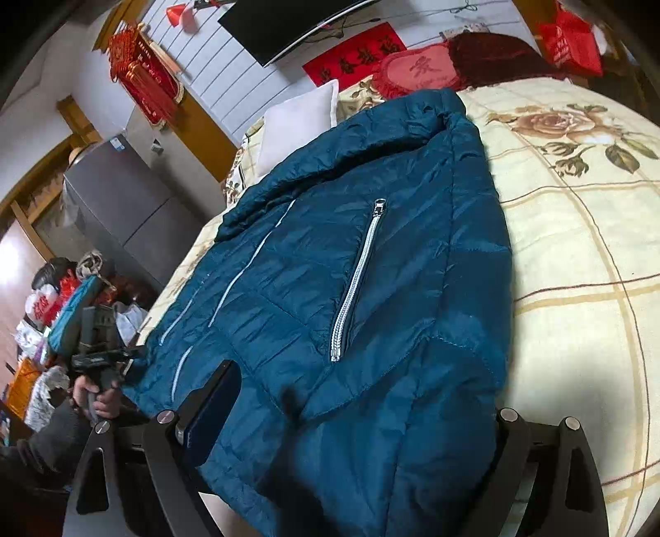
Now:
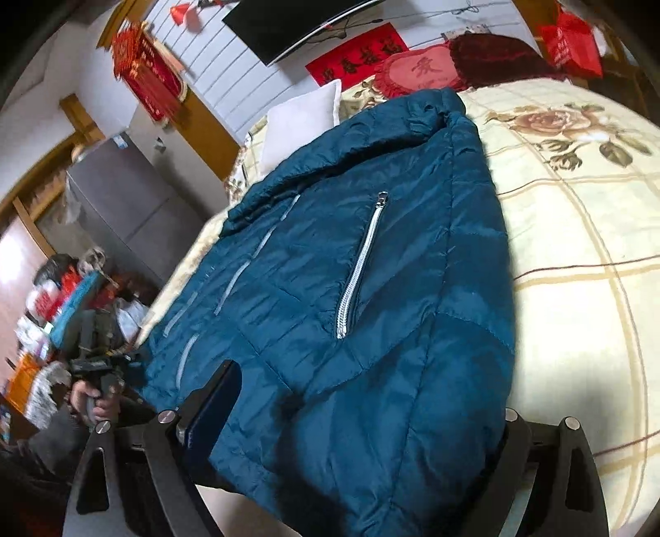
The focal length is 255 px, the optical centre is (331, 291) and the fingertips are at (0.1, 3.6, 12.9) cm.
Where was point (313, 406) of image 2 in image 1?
[305, 432]
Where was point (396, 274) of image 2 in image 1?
[393, 293]
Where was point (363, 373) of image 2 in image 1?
[354, 401]
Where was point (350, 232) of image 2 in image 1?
[346, 243]
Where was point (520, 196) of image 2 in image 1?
[525, 205]
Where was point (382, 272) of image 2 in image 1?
[378, 289]
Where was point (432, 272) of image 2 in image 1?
[430, 292]
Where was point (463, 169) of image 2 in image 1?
[464, 176]
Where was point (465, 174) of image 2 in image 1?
[467, 182]
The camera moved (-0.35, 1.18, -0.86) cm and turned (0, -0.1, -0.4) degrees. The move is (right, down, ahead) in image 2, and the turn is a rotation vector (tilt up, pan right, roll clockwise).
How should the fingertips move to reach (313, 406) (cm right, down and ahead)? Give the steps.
Match in image 1: (305, 432)
Lens distortion: too large to triangulate
Estimated depth ~ 11.1 cm
Right of the camera ~ -0.8 cm
Down from the camera ~ 5.4 cm
From the fingertips = (right, down, depth) - fingertips = (-0.8, 5.4, 11.1) - (0.1, 3.6, 12.9) = (-0.9, 1.8, -1.8) cm
Would the fingertips close on that exact spot? maybe
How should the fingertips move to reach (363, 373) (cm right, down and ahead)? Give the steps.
Match in image 1: (354, 401)
Lens distortion: too large to triangulate
Estimated depth ~ 11.0 cm
Right of the camera ~ 1.5 cm
Down from the camera ~ 3.7 cm
From the fingertips = (right, down, depth) - fingertips = (1.5, 3.7, 11.0) - (0.1, 3.6, 12.9) = (1.4, 0.1, -1.9) cm
Would the fingertips close on that exact spot? yes
